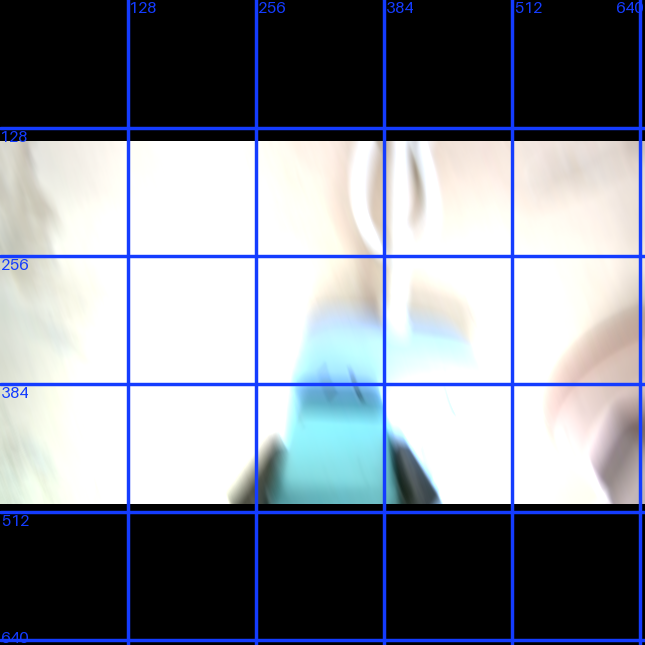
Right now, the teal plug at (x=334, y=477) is 21 mm from the gripper tips.
